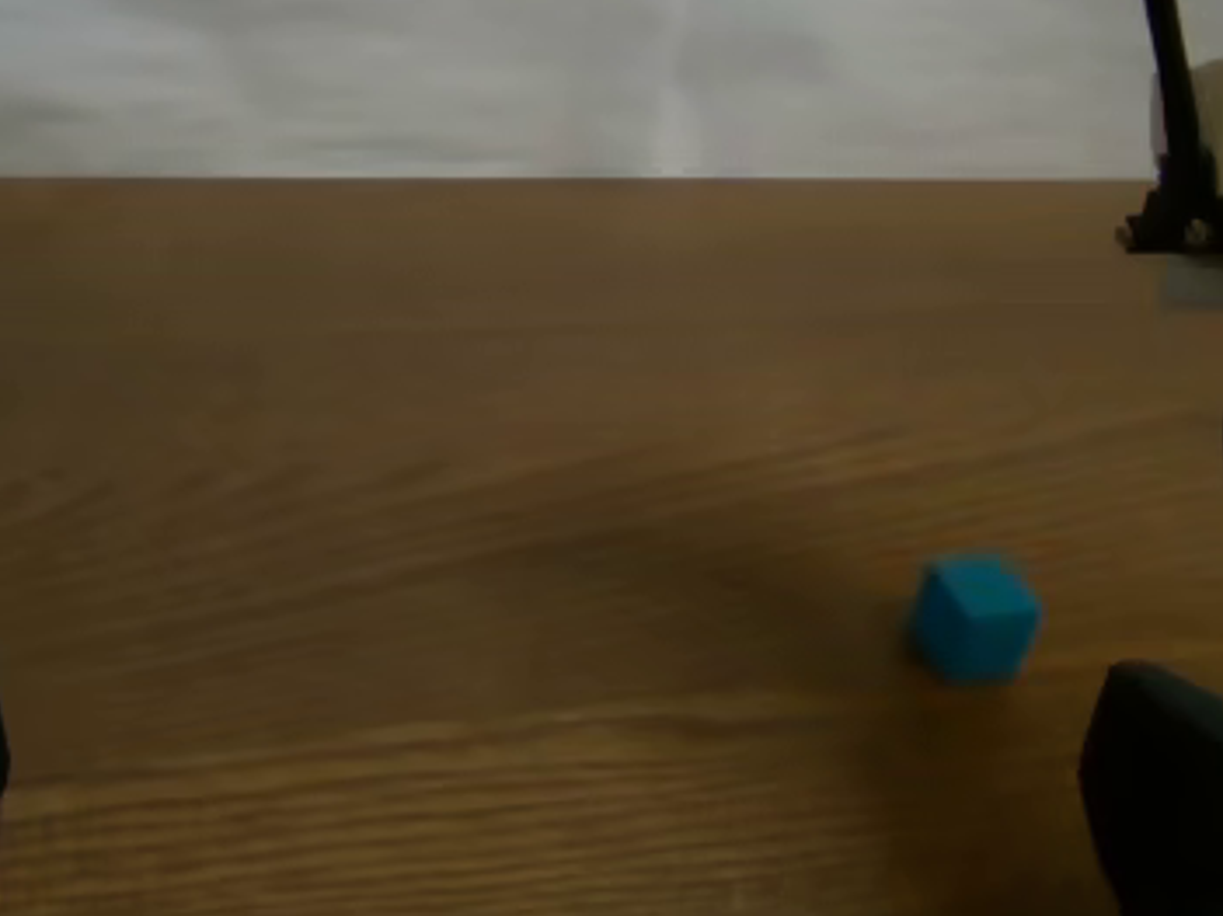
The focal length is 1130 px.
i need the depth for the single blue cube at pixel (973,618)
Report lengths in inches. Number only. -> 13.4
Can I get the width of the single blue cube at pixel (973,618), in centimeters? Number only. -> 3.9
